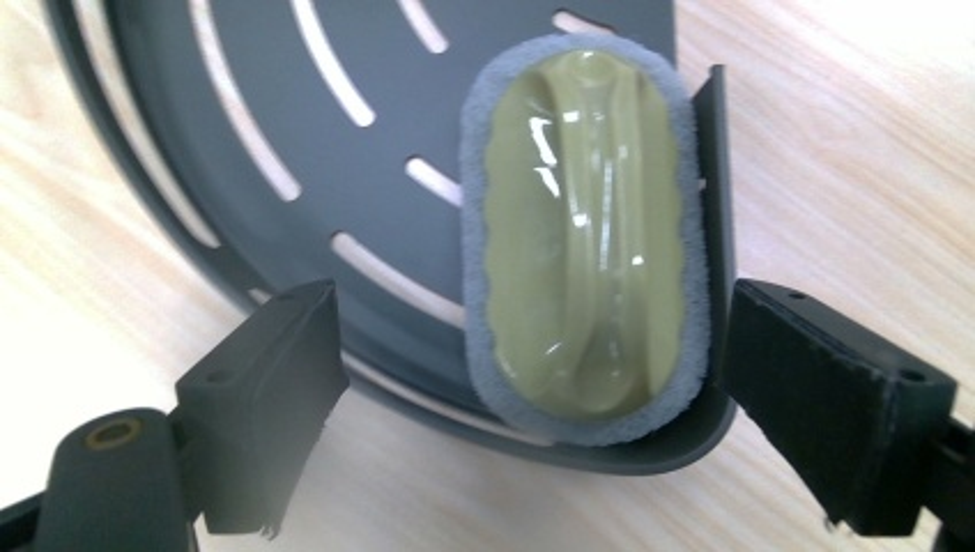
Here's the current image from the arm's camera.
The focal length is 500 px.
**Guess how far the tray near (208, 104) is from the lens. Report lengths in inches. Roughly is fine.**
About 8 in from the camera.

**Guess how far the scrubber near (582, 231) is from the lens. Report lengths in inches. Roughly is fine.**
About 5 in from the camera.

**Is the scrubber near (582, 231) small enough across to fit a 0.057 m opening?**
No

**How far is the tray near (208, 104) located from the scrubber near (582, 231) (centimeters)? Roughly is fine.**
Around 16 cm, point to point.

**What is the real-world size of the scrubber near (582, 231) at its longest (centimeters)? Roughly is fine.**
I'd put the scrubber near (582, 231) at 14 cm.

